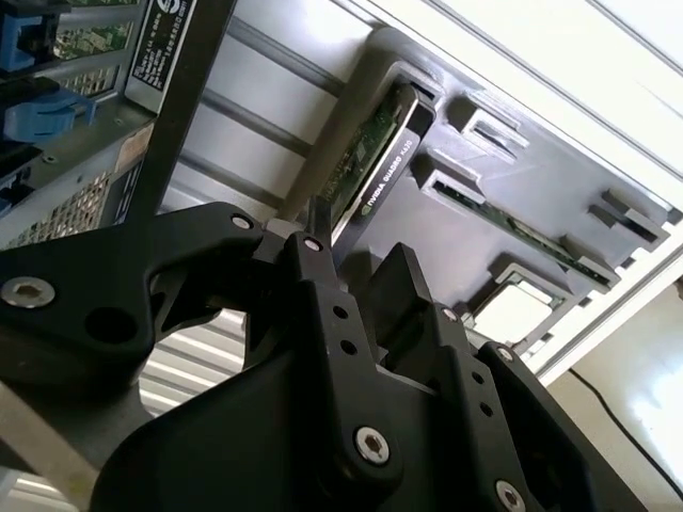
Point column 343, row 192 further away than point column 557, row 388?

no

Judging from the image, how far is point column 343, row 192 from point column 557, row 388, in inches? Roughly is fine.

roughly 69 inches

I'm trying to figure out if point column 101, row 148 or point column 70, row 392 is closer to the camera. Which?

point column 70, row 392

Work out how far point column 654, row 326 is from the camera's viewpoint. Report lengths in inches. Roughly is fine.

roughly 59 inches

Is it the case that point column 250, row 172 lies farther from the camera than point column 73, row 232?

yes

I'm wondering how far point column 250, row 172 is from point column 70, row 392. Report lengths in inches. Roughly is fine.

roughly 8 inches

